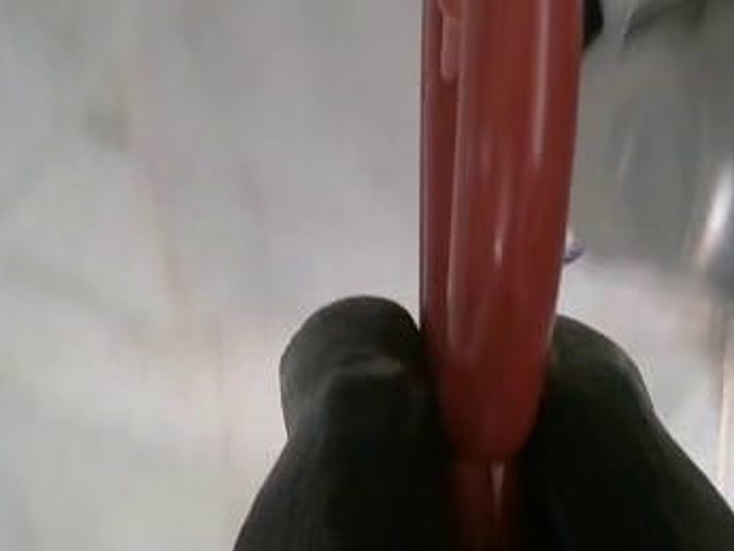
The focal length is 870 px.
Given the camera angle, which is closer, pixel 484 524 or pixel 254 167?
pixel 484 524

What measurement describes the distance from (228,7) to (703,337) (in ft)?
1.36

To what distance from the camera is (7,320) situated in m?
0.68

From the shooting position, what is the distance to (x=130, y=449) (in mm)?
704

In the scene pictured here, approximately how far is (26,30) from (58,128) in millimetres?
73

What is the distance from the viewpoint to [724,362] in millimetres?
628

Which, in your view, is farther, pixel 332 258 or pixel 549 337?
pixel 332 258

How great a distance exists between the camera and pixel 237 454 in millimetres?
696

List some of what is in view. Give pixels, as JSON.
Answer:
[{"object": "red hanger", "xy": [492, 107]}]

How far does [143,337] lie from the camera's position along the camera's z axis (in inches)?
26.67

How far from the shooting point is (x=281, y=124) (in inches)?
24.81

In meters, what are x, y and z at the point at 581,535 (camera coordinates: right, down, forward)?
(0.015, 0.018, 0.060)

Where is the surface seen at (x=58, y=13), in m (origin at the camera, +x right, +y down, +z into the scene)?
(-0.222, -0.190, 0.624)

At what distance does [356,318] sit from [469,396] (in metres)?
0.02

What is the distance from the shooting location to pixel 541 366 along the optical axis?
6.8 cm

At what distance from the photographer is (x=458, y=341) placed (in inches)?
2.67

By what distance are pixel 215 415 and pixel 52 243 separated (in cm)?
18.4
